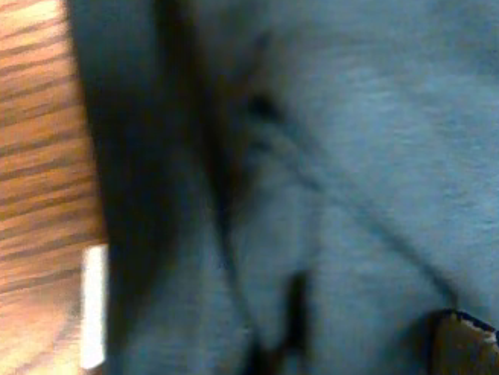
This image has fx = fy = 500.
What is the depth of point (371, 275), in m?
0.107
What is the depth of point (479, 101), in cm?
10.5
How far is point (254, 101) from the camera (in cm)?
10.3
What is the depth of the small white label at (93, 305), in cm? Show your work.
Actual span ~ 2.8 cm
Endpoints: (92, 368), (95, 247)
Span in the image = sqrt((95 - 92)**2 + (368 - 247)**2) = 121 px
Depth = focal length * actual span / span in the image = 500 * 2.8 / 121 = 11.6 cm
